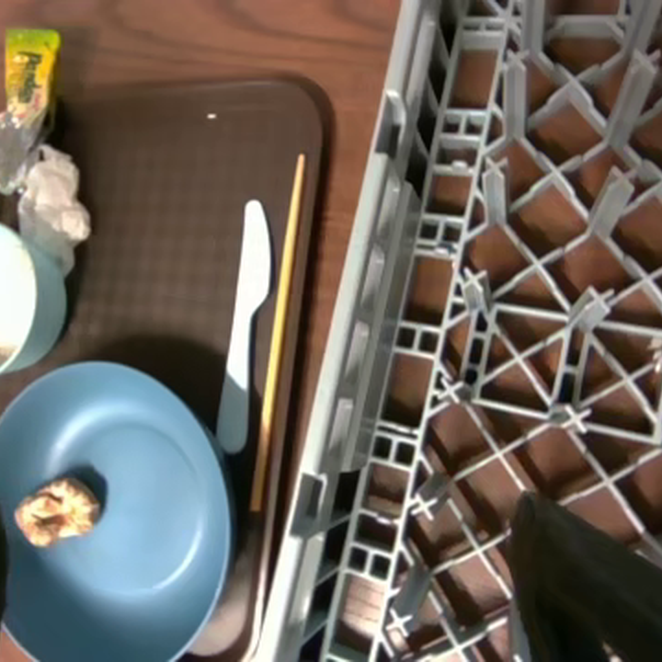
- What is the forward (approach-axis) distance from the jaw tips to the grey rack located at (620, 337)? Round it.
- 22 cm.
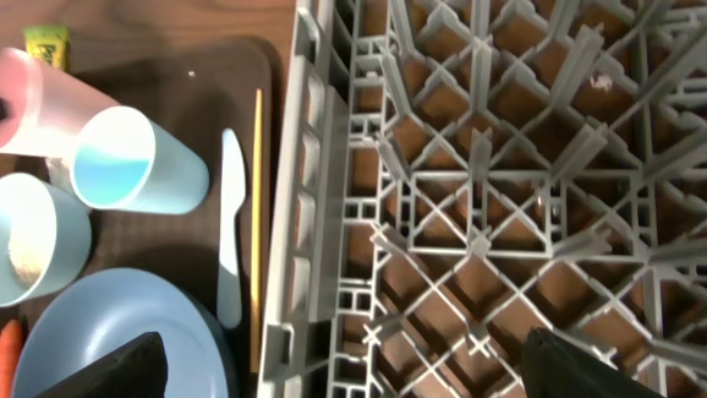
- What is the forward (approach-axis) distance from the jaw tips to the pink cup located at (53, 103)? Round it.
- 22 cm.
